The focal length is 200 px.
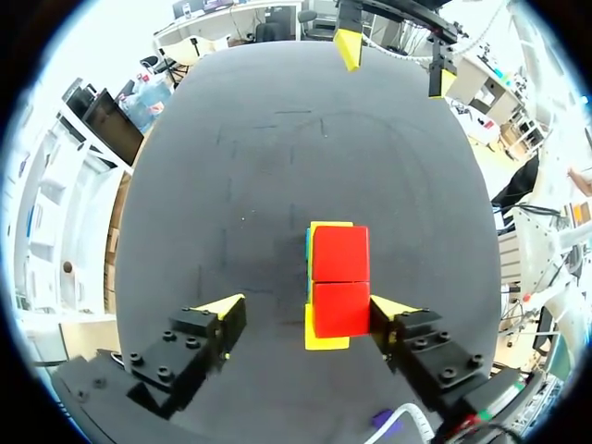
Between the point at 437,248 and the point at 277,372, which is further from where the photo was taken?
the point at 437,248

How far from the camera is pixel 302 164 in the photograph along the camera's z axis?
0.25 meters

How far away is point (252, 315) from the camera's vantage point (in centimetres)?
20.0

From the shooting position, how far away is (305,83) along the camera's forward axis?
0.31 m

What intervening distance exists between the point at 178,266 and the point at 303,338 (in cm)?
18.1

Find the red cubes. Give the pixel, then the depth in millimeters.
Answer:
(340, 283), 101 millimeters

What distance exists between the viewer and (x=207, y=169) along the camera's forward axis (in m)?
0.25

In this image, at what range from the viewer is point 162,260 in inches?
8.33

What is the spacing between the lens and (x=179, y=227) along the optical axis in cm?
22.5

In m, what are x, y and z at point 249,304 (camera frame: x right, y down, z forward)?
(-0.064, 0.090, 0.204)

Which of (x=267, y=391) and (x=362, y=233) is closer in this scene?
(x=362, y=233)

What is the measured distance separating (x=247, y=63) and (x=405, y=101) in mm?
377

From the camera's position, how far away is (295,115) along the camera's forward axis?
27.9 cm

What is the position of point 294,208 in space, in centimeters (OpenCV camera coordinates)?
(-1.3, -2.1, 23.6)

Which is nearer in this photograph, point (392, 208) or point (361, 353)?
point (361, 353)

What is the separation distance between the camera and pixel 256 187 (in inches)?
9.53

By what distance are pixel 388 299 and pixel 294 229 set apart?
14.3 cm

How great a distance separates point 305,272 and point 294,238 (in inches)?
1.64
